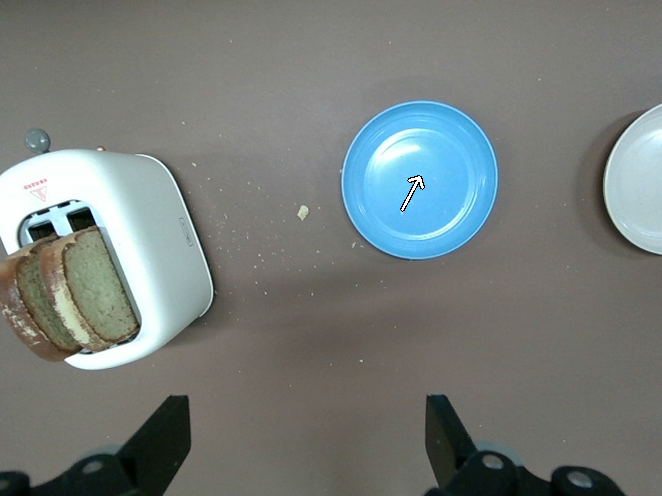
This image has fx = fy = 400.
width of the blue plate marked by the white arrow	198 millimeters
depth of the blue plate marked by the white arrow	520 millimeters
